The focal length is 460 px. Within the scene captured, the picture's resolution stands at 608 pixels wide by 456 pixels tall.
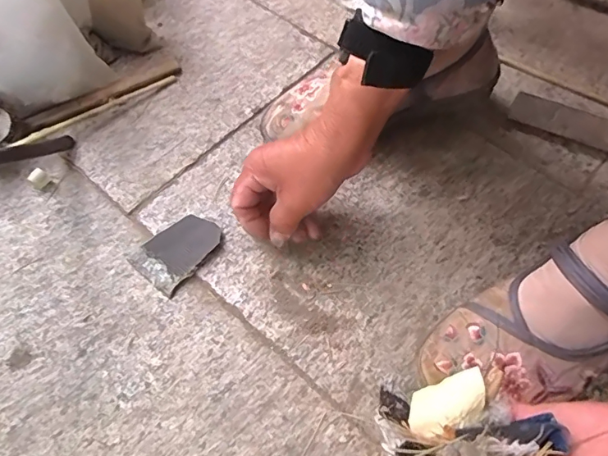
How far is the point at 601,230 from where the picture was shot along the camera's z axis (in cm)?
31.6

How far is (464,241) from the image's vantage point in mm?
416

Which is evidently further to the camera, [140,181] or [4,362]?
[140,181]

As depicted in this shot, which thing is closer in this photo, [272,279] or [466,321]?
[466,321]

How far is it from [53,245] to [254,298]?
0.620 ft

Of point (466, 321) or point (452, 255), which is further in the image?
point (452, 255)

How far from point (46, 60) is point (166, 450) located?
1.227 ft

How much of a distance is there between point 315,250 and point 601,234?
0.21 m

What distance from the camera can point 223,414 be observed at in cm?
34.2

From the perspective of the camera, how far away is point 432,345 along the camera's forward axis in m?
0.34

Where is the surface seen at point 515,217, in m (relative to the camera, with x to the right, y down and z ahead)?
(0.196, -0.009, 0.428)

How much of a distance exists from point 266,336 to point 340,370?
6.4cm

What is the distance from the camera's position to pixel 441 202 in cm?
43.6

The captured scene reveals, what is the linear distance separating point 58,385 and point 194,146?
24.6 cm

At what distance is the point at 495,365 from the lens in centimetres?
32.3

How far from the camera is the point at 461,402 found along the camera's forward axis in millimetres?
237

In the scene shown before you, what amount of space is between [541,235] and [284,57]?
333mm

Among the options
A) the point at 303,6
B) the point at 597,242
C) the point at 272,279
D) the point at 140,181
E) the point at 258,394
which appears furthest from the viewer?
the point at 303,6

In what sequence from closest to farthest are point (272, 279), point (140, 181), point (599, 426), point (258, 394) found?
1. point (599, 426)
2. point (258, 394)
3. point (272, 279)
4. point (140, 181)

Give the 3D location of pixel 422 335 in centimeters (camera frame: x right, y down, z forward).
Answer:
(9.6, 8.7, 37.3)

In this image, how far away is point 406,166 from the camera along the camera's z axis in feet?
1.49

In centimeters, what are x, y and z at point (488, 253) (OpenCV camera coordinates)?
(16.5, 2.2, 41.1)

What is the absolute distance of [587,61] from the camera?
53.9 cm
